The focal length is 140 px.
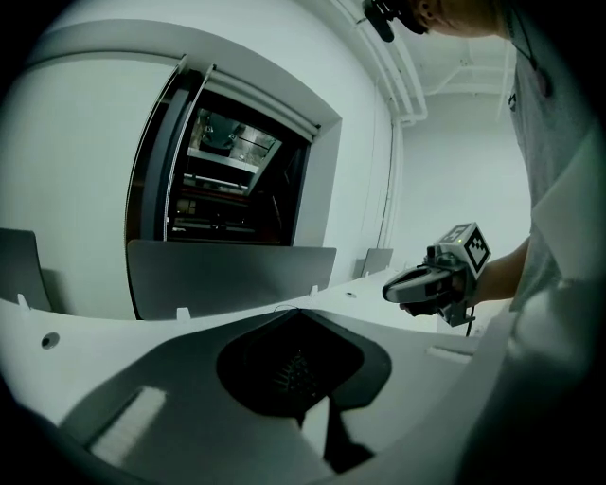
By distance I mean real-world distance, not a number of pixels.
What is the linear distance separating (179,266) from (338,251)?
836 millimetres

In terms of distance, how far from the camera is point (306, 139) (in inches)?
32.37

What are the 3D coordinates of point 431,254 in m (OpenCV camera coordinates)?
(0.235, 0.027, 0.203)

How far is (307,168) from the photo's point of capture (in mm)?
894

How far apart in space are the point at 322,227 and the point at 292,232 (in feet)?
0.75

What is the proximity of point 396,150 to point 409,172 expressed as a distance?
0.34m

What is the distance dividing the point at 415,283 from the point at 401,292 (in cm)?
2.3

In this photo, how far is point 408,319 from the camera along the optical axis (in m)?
0.56

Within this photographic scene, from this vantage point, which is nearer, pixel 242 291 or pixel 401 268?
pixel 242 291

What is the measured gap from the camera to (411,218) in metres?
1.48

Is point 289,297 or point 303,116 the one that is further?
point 303,116

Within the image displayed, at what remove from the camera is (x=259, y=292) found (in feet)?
1.62

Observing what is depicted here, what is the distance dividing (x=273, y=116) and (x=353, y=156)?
0.56 meters

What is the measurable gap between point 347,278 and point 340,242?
375 mm

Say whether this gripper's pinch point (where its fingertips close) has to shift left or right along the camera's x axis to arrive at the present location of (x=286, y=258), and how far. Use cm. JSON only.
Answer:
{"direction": "left", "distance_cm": 6.0}

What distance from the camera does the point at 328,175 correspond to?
76.7 centimetres

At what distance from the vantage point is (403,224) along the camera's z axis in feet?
5.05

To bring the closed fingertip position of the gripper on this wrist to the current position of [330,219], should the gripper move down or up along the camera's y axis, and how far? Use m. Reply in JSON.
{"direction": "up", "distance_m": 0.167}

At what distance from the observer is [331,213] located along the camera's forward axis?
2.564ft

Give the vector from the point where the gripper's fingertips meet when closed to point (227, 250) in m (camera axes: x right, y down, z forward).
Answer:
(-0.218, -0.022, 0.278)

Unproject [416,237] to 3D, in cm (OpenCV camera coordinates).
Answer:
(137.8, -2.7, 143.1)

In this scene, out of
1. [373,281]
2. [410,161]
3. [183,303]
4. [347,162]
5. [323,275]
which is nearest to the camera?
[183,303]

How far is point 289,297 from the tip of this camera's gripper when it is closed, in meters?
0.53

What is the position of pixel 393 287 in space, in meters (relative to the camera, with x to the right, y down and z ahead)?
(0.144, 0.074, 0.192)

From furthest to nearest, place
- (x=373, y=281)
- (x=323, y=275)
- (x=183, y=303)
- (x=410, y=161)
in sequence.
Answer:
(x=410, y=161), (x=373, y=281), (x=323, y=275), (x=183, y=303)

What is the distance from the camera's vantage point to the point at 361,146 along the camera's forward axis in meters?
0.90

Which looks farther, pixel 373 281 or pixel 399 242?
pixel 399 242
